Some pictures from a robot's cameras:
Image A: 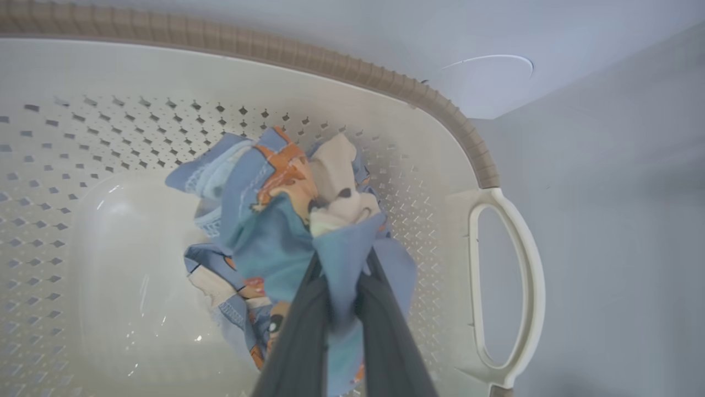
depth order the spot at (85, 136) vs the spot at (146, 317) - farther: The spot at (146, 317).
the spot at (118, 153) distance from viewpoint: 15 cm.
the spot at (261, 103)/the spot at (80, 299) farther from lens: The spot at (80, 299).
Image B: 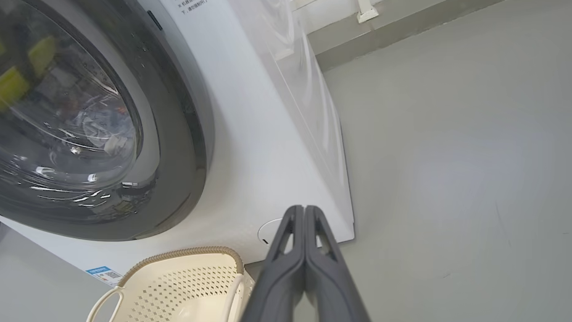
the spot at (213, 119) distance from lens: 37 cm.
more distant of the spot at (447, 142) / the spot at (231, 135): The spot at (447, 142).
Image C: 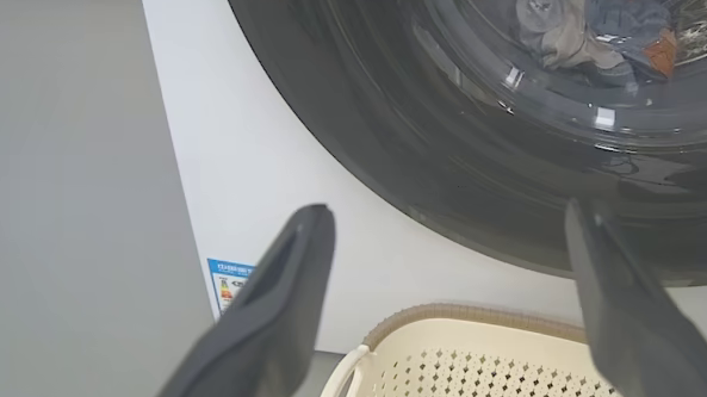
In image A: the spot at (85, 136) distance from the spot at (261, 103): 10 cm.
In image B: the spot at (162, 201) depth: 41 cm.
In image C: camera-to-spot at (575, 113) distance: 36 cm.
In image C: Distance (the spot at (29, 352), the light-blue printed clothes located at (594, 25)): 58 cm.
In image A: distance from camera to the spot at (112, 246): 21 cm.
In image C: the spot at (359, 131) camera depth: 35 cm.
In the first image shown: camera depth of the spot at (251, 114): 14 cm.
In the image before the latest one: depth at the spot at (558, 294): 35 cm.
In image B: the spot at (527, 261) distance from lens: 39 cm.
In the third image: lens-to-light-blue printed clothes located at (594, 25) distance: 37 cm.
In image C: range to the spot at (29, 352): 61 cm.
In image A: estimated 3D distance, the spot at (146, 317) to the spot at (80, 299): 5 cm.
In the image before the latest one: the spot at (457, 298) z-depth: 40 cm.
